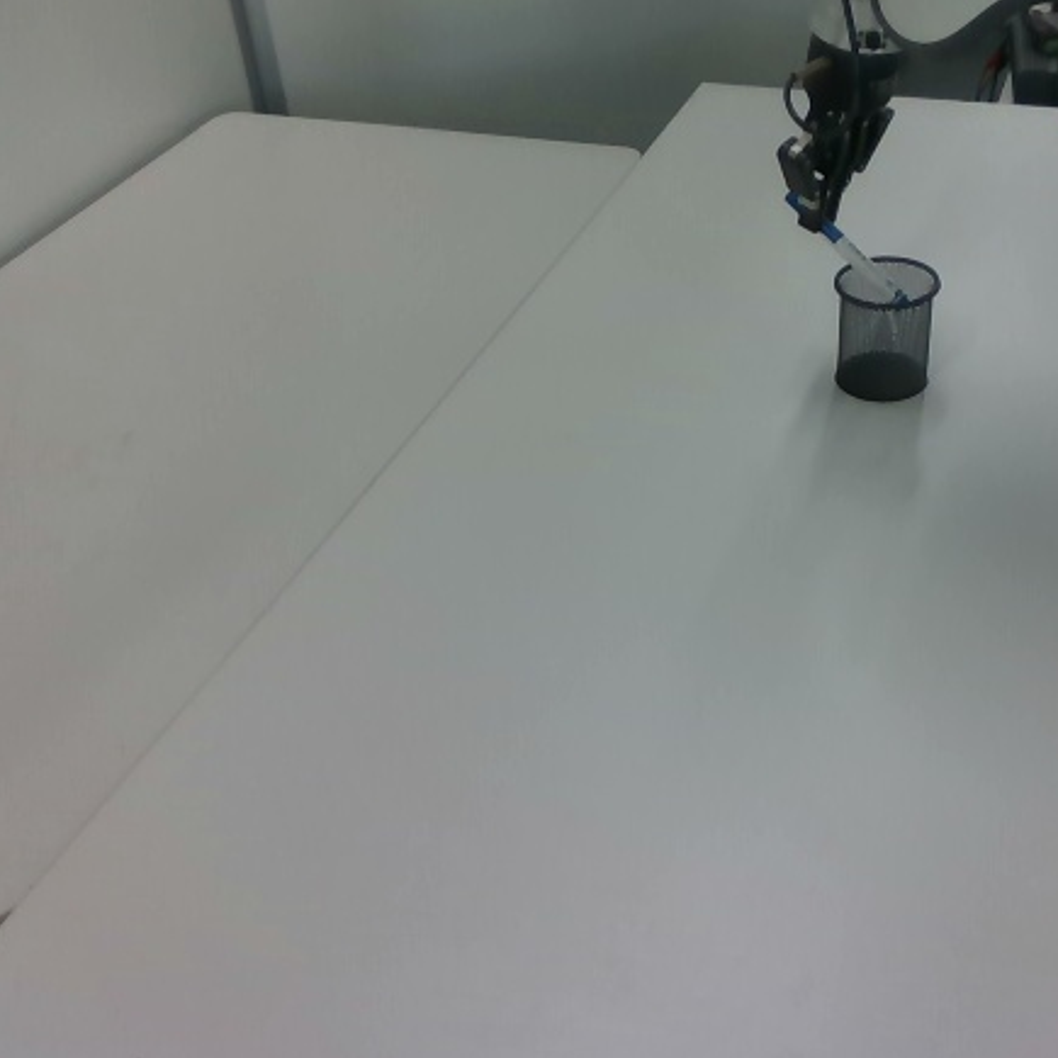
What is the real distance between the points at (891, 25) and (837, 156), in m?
0.22
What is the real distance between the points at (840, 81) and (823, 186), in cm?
10.5
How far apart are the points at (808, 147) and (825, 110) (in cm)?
3.3
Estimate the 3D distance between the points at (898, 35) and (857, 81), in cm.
14.9
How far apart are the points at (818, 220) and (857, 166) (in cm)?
5.7
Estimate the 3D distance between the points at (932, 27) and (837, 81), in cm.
17.6
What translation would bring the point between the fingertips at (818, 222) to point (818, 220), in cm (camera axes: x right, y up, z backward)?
-0.3, -0.2, 2.1
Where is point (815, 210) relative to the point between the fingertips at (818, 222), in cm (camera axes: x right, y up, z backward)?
-0.6, 0.5, 2.9
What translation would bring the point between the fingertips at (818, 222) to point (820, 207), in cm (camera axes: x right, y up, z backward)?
-0.2, 0.7, 3.0
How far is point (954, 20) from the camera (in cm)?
99.7
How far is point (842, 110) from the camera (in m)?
1.19
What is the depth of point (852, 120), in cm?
123.1
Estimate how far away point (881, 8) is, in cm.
102.1
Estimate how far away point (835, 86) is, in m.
1.18
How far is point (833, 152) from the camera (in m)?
1.23
